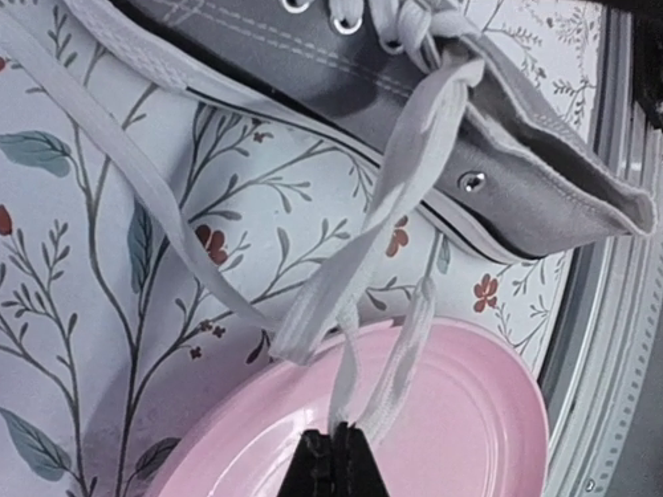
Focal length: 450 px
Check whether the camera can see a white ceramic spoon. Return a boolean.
false
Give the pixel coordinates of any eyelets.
(297, 7)
